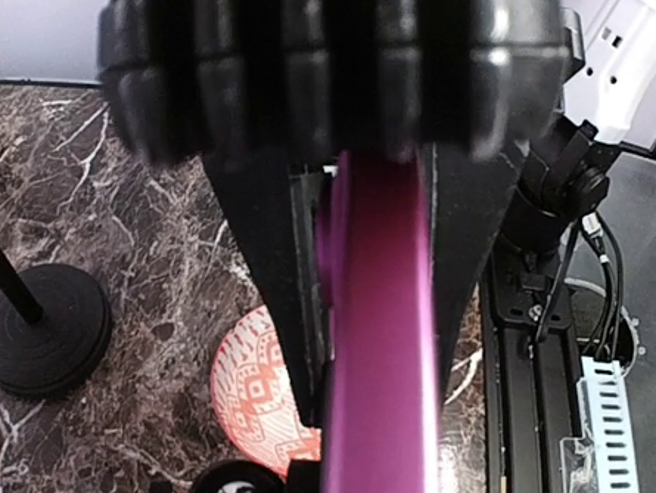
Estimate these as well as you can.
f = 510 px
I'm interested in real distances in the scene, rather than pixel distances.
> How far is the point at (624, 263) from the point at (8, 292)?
The distance is about 54 cm.
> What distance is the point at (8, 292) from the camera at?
Depth: 29 cm.
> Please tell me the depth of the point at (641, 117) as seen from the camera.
The point at (641, 117) sits about 56 cm away.
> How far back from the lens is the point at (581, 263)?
I'd say 44 cm.
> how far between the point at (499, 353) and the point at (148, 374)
Straight line: 26 cm.
